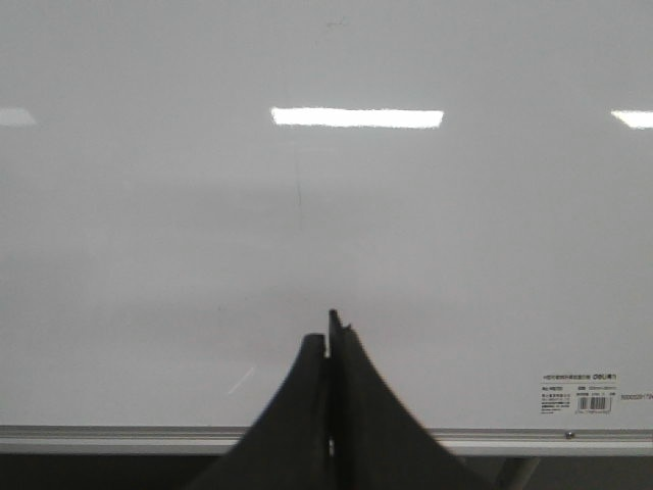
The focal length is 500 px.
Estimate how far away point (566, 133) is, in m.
0.294
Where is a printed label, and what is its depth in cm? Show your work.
Location: (594, 392)
Opposite edges: (541, 393), (617, 393)
Apparent size = 617 - 541 = 76 px
Actual size ~ 5.1 cm
Distance from the camera = focal length * actual size / apparent size = 500 * 5.1 / 76 = 33.6 cm
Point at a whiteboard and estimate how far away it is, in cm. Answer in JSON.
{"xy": [154, 256], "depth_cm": 30.7}
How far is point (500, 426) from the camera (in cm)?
34.2
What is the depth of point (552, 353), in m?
0.326
